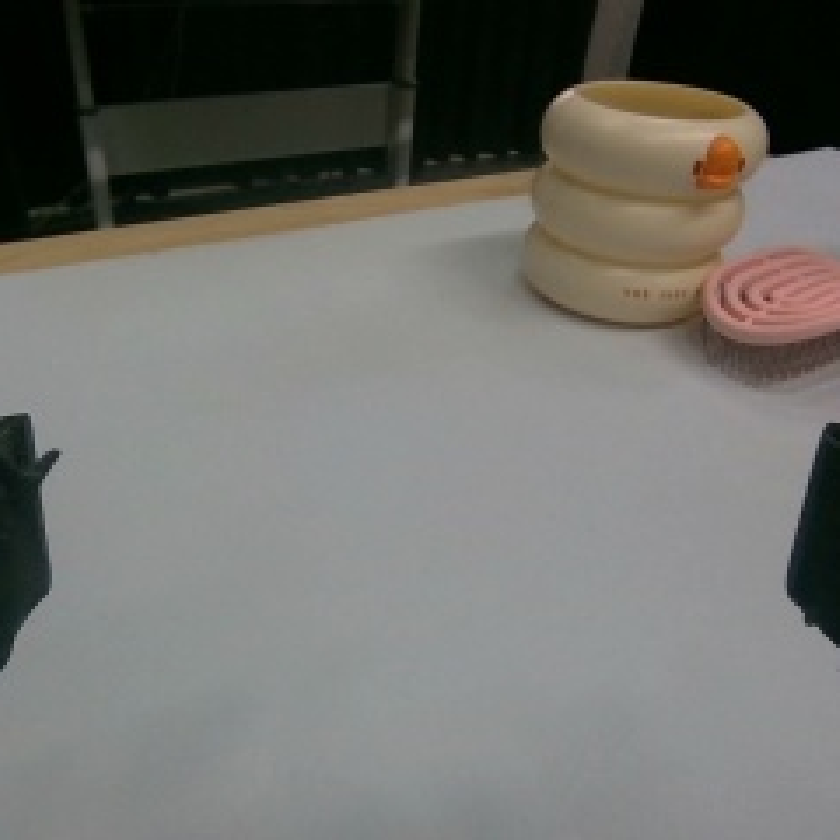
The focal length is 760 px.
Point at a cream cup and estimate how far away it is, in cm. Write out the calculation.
Pixel: (649, 138)
Edges: (544, 140), (768, 140)
Apparent span = 768 - 544 = 224 px
Real span ≈ 9.9 cm
Depth = focal length · real span / apparent span = 760 · 9.9 / 224 = 33.6 cm
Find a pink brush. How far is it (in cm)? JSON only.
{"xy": [796, 309], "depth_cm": 33.7}
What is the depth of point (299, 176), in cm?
219.1
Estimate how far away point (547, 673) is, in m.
0.214
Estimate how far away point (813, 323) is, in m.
0.327
